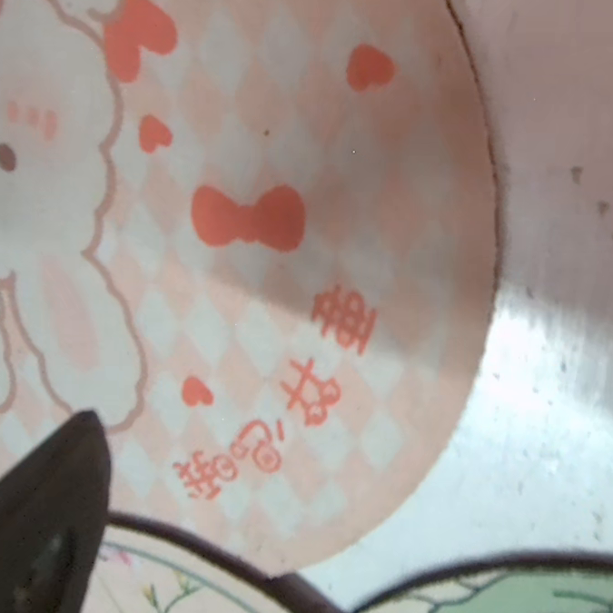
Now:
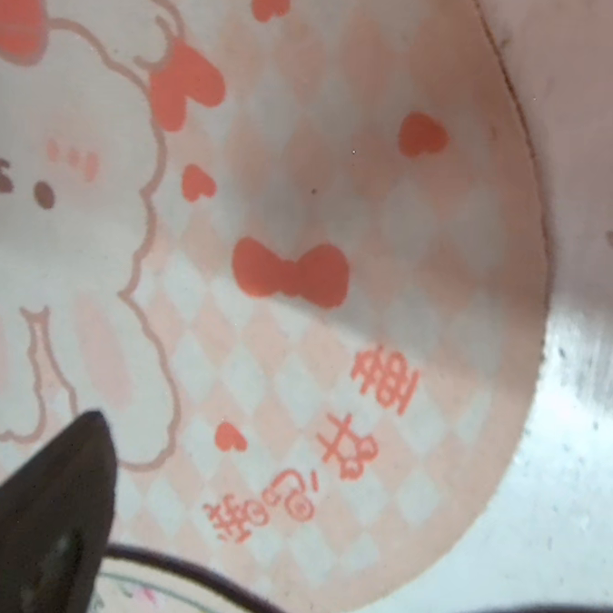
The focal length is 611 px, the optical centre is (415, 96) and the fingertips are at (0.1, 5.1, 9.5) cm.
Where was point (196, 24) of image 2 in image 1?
out of view
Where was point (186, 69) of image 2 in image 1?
[138, 17]
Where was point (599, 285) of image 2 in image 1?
[563, 219]
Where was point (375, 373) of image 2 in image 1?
[334, 313]
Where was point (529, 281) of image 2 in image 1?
[480, 208]
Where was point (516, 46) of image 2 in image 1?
out of view
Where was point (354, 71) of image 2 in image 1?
[301, 7]
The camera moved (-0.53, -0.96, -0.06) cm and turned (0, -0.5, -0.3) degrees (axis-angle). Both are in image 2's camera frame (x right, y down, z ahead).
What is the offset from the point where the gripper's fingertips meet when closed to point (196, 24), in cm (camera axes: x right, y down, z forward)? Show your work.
Match in image 1: out of view, so can't triangulate
Depth ≈ 11.8 cm
Right of the camera = (x - centre x) × depth / focal length = (196 - 415) × 11.8 / 611 = -4.2 cm
Down from the camera = (y - centre y) × depth / focal length = (24 - 96) × 11.8 / 611 = -1.4 cm
From the fingertips = (right, down, depth) - fingertips = (-4.2, -1.4, 11.8) - (0.1, 5.1, 9.5) = (-4.3, -6.5, 2.3) cm
Would the fingertips close on that exact spot? no
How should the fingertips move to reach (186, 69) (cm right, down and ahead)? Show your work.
Match in image 1: (138, 17)
Lens distortion: small
Without the rotation = (138, 17) rotated by (0, 0.5, 0.3) degrees = (145, 16)
Parallax in y = 16 - 69 = -53 px
Pixels from centre = 16 - 96 = -80 px
Depth = (focal length × move down - pixels from centre × move ahead) / parallax = (611 × (-0.96) - (-80) × (-0.06)) / (-53) = (-586.56 - 4.8) / (-53) = -591.36 / (-53) = 11.2 cm
Right of the camera = (x - centre x) × depth / focal length = (186 - 415) × 11.2 / 611 = -4.2 cm
Down from the camera = (y - centre y) × depth / focal length = (69 - 96) × 11.2 / 611 = -0.5 cm
From the fingertips = (right, down, depth) - fingertips = (-4.2, -0.5, 11.2) - (0.1, 5.1, 9.5) = (-4.3, -5.6, 1.7) cm
Would the fingertips close on that exact spot? no
